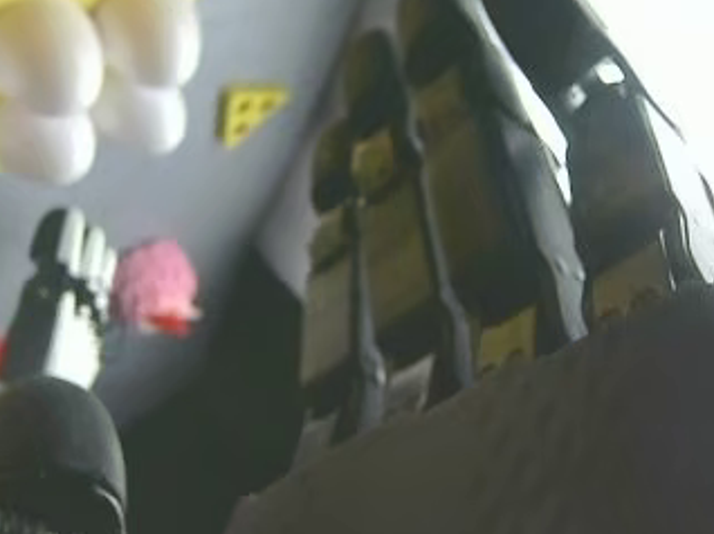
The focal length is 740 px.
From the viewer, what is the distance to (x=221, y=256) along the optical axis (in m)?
0.657

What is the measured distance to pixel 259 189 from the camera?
602mm

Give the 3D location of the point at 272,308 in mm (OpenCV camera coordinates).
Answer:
(-84, 42, 739)

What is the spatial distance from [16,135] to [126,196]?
185mm

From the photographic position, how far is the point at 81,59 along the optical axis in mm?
265

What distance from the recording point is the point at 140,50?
288 millimetres

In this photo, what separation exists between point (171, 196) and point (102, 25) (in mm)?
232

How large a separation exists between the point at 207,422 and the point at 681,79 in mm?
695

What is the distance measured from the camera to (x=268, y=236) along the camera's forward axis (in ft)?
2.210

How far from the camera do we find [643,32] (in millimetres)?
389

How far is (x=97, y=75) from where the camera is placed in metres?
0.273

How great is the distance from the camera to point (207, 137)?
484 millimetres

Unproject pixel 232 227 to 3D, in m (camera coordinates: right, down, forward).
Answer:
(-0.104, -0.033, 0.621)

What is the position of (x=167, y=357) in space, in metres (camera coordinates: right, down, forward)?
(-0.200, 0.096, 0.782)

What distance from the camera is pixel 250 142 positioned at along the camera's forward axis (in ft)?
1.728
